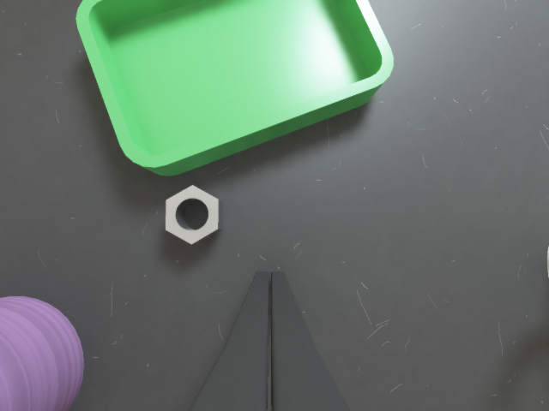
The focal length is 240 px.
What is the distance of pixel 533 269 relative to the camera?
0.136 metres

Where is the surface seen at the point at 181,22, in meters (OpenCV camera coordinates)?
(-0.055, -0.108, 0.139)

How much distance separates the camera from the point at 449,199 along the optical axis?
138 mm

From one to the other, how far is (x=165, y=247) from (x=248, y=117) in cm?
8.6

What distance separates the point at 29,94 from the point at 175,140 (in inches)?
3.45

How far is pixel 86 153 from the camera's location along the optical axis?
0.132m

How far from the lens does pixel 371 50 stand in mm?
131

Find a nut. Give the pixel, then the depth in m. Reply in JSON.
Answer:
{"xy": [180, 208], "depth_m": 0.122}

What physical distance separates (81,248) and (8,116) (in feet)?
0.282

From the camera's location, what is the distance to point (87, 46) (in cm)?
11.8

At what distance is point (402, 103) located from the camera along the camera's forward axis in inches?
5.63

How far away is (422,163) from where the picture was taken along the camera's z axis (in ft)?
0.458

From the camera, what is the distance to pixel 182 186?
132 mm

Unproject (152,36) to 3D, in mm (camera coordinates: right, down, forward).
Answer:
(-71, -98, 137)

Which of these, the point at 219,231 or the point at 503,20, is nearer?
the point at 219,231

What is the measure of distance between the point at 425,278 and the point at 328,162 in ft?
0.280

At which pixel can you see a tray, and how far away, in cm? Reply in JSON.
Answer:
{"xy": [227, 71], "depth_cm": 13.7}

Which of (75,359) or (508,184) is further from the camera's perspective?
(508,184)
